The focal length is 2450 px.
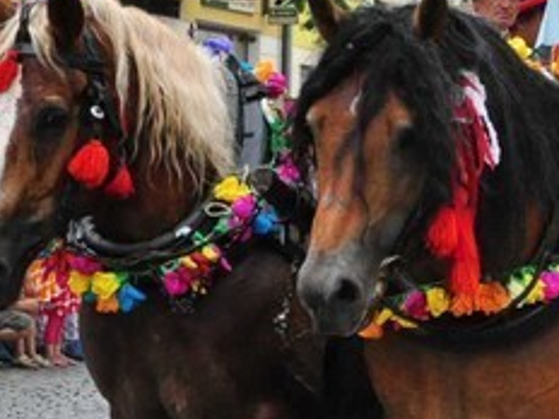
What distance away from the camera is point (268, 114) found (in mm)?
6561

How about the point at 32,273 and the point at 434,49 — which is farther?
the point at 32,273

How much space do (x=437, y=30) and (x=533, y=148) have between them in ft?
1.54

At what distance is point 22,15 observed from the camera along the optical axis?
580cm

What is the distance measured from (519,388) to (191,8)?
33.2 meters

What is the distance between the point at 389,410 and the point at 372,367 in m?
0.10

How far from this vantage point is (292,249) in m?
6.11

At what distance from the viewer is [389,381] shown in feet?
17.9

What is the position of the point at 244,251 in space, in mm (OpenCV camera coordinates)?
(-86, 104, 6036)

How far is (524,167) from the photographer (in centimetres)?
543

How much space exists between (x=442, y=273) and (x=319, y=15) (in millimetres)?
606

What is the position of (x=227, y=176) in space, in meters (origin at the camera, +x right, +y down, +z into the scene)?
(-0.13, -0.08, 6.14)

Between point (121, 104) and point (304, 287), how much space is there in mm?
1186

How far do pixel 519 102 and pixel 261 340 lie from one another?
947mm

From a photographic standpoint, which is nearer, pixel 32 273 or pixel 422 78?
pixel 422 78

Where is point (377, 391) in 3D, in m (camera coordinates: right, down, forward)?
(0.22, 0.41, 5.54)

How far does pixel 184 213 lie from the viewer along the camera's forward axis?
6068 mm

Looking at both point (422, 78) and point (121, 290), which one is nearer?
point (422, 78)

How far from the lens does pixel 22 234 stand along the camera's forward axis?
5.69m

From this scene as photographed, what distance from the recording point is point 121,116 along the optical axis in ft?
19.3

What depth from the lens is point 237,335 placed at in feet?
19.5
